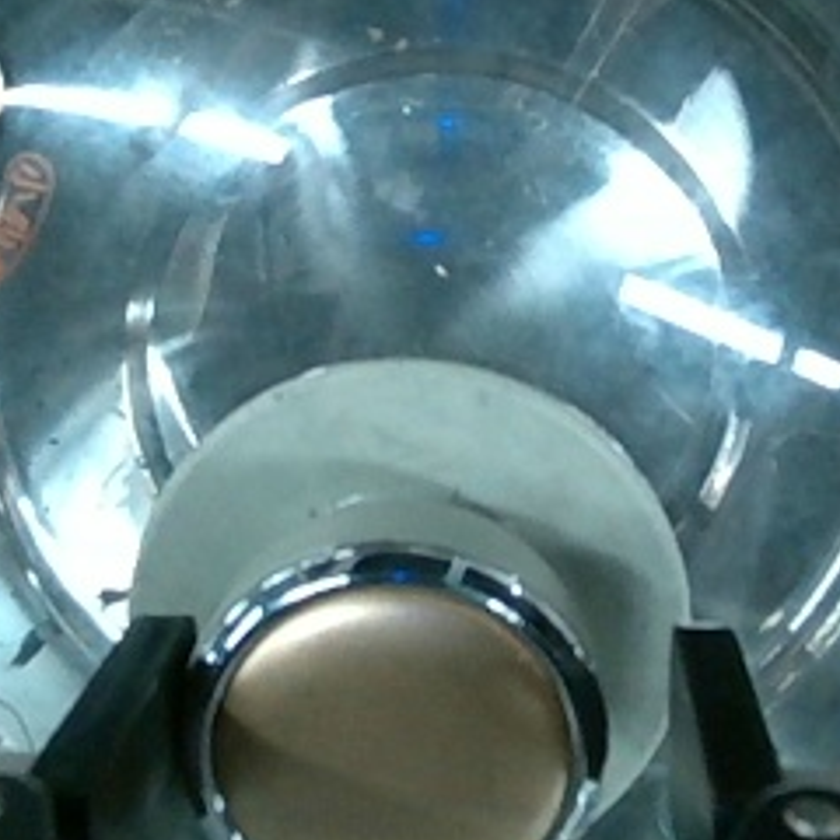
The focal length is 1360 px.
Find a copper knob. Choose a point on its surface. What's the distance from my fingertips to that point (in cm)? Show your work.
Where the fingertips would meet: pixel (433, 738), depth ≈ 16.4 cm
Copper knob: pixel (390, 740), depth ≈ 13.9 cm
Forward = object depth - fingertip depth = 13.9 - 16.4 = -2.5 cm
Right of the fingertips ≈ -0.3 cm
Down from the fingertips ≈ -0.9 cm
Distance = sqrt(forward^2 + right^2 + down^2) = sqrt((-2.5)^2 + (-0.3)^2 + (-0.9)^2) = 2.7 cm
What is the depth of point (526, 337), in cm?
28.6
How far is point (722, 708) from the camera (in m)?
0.14
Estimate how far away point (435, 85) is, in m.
0.28
